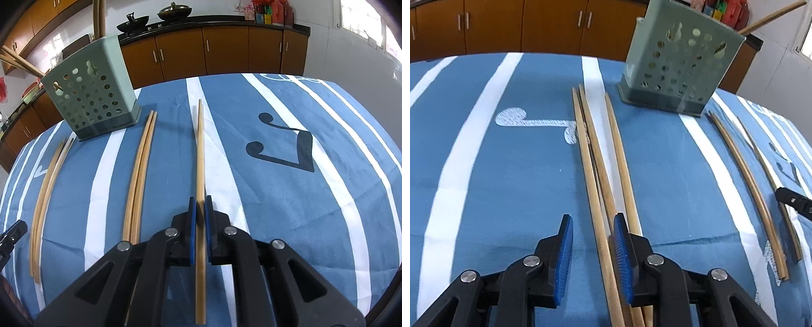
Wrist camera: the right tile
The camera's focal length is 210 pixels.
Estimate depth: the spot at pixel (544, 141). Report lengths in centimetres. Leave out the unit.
18.3
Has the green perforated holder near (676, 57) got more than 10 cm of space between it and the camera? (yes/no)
yes
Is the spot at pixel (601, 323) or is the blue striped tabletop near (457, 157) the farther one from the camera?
blue striped tabletop near (457, 157)
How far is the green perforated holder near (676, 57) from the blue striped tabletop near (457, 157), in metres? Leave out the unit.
0.249
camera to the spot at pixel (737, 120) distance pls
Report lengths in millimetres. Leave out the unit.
340
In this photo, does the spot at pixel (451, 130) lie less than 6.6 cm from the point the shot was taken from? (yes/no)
no
